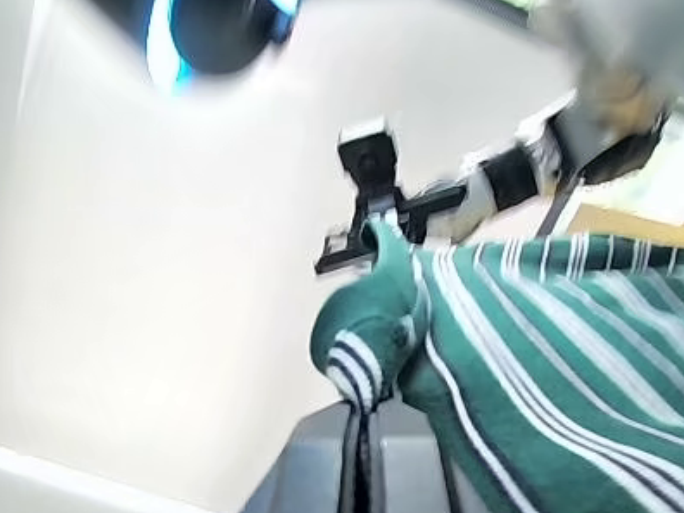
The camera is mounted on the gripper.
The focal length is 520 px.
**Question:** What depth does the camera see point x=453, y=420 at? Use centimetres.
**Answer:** approximately 9.7 cm

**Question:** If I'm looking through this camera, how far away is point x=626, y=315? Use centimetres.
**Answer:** approximately 13.8 cm

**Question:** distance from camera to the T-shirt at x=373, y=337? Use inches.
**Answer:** approximately 3.9 in

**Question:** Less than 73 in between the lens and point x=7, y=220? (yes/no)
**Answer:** yes

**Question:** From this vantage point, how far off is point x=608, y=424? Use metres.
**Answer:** approximately 0.097 m

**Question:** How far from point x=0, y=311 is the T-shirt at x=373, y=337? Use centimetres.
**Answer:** approximately 113.4 cm

